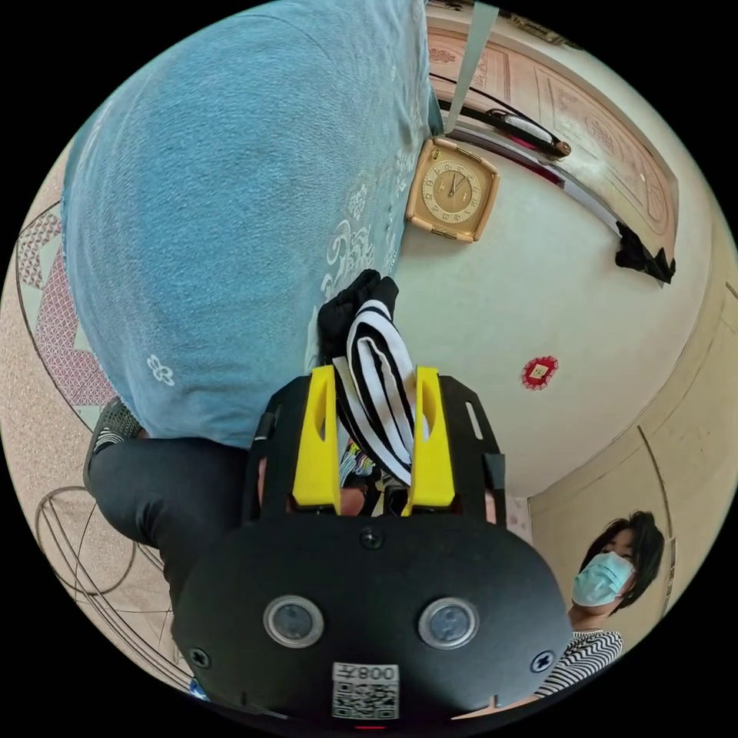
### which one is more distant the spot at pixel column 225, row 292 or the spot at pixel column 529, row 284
the spot at pixel column 529, row 284

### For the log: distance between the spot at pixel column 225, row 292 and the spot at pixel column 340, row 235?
~17.7 cm

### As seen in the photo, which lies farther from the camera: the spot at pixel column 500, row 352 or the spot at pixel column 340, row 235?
the spot at pixel column 500, row 352

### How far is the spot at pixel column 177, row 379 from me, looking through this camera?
~12.1 cm

